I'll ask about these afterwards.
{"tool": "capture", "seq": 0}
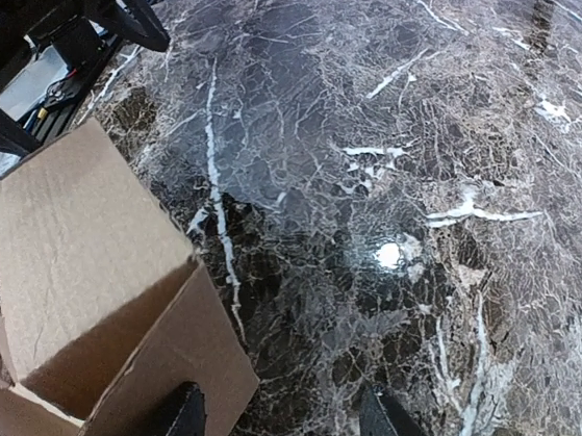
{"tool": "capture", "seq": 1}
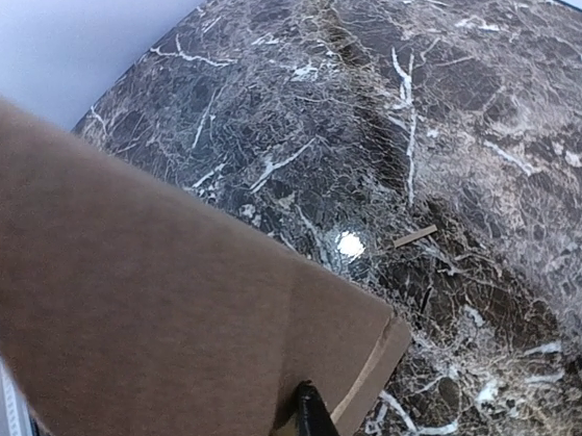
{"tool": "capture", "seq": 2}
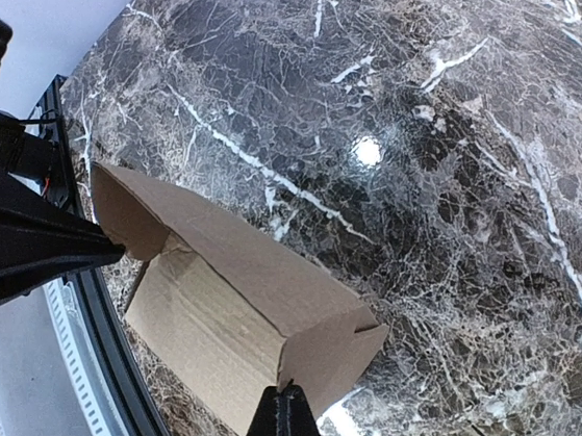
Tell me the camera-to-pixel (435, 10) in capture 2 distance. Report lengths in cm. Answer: about 24.2 centimeters
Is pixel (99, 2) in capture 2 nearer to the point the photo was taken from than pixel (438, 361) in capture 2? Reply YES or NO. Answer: NO
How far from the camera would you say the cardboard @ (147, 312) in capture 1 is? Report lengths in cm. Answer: about 5.9 centimeters
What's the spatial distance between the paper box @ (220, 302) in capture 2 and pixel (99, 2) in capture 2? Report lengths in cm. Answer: about 59.2 centimeters
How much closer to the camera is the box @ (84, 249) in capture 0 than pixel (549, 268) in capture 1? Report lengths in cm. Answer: 8.5 centimeters
